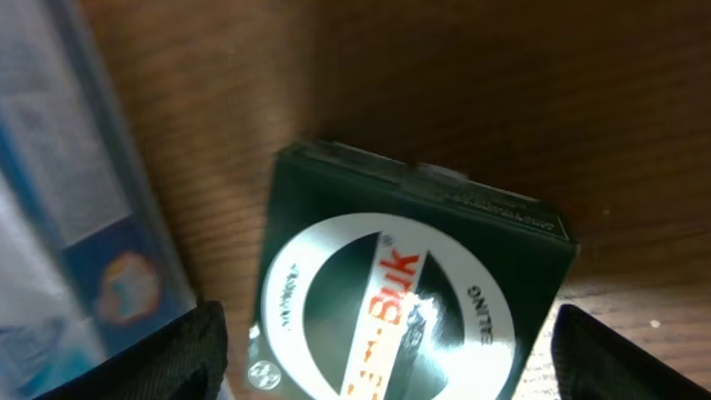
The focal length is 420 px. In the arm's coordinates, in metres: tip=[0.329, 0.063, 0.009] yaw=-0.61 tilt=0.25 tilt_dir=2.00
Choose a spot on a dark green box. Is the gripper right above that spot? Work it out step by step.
Dark green box: pixel (416, 258)
Spot straight below the gripper: (387, 337)
Offset right in the picture ~ 0.008 m
Offset up in the picture ~ 0.024 m
Picture right, in the arm's axes = (cos(yaw), sin(yaw)) = (cos(-0.61), sin(-0.61)) = (0.820, -0.573)
Picture up, in the arm's axes = (-sin(yaw), cos(yaw)) = (0.573, 0.820)
Move = offset right * picture right + offset up * picture up = 0.008 * (0.820, -0.573) + 0.024 * (0.573, 0.820) = (0.020, 0.015) m
Goal = tip + move = (0.329, 0.063) + (0.020, 0.015) = (0.349, 0.078) m
Distance to move = sqrt(0.020**2 + 0.015**2) = 0.025 m
Lined up (within 0.02 m)? 0.025 >= 0.02, so no
